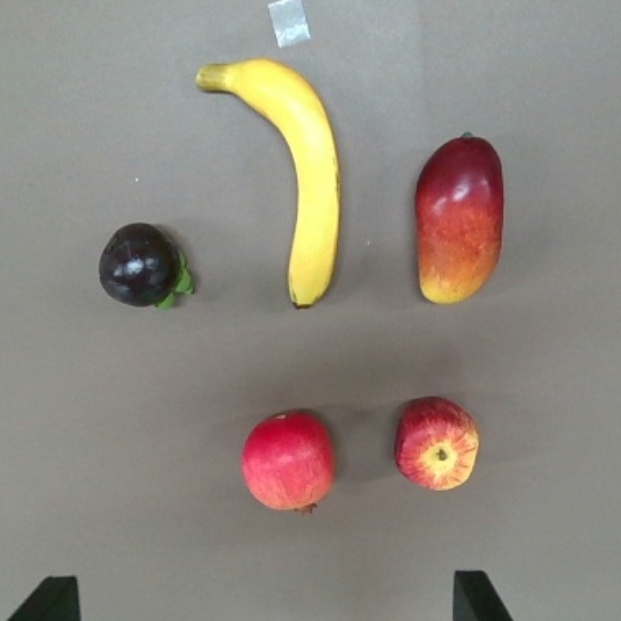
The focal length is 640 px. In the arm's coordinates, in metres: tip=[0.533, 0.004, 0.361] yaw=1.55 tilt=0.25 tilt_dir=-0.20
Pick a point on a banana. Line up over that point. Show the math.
Banana: at (270, 87)
Where the gripper would land: (316, 285)
Offset right in the picture ≈ -0.029 m
Offset up in the picture ≈ 0.140 m
Picture right, in the arm's axes = (cos(yaw), sin(yaw)) = (cos(1.55), sin(1.55)) = (0.021, 1.000)
Picture up, in the arm's axes = (-sin(yaw), cos(yaw)) = (-1.000, 0.021)
Move = offset right × picture right + offset up × picture up = -0.029 × (0.021, 1.000) + 0.140 × (-1.000, 0.021) = (-0.141, -0.026) m
Goal = tip + move = (0.533, 0.004) + (-0.141, -0.026) = (0.392, -0.022) m
Distance to move = √((-0.141)² + (-0.026)²) = 0.143 m
Lined up before the move (within 0.02 m)? 0.143 ≥ 0.02, so no
